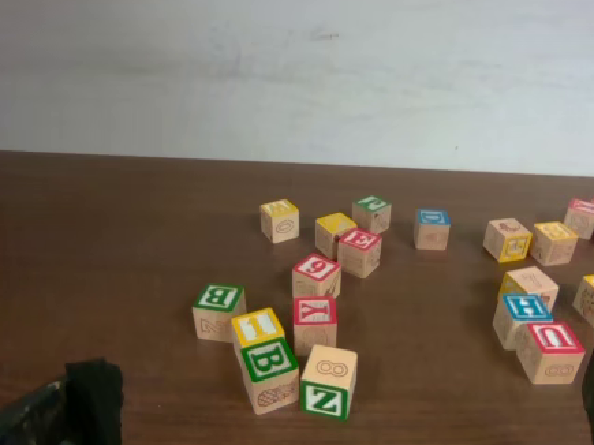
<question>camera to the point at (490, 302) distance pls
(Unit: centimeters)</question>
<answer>About 36.8 cm from the camera.</answer>
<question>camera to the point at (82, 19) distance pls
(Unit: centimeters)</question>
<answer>About 57.0 cm from the camera.</answer>
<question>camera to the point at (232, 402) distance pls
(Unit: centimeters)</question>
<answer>About 29.3 cm from the camera.</answer>
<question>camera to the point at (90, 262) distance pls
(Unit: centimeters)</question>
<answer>About 43.3 cm from the camera.</answer>
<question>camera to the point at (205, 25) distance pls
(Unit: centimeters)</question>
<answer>About 55.4 cm from the camera.</answer>
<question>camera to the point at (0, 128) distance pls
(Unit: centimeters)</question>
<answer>About 66.3 cm from the camera.</answer>
